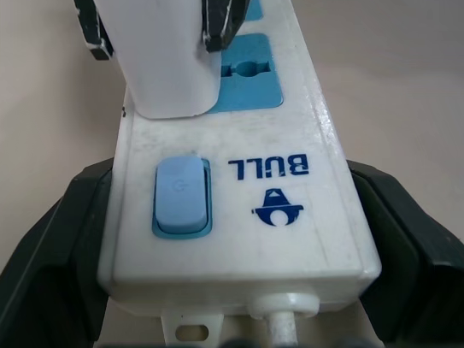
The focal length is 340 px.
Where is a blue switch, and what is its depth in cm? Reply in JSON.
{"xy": [179, 193], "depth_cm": 7.5}
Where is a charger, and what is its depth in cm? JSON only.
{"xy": [152, 31], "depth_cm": 7.1}
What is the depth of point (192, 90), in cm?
8.4
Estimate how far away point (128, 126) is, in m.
0.093
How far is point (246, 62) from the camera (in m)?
0.102
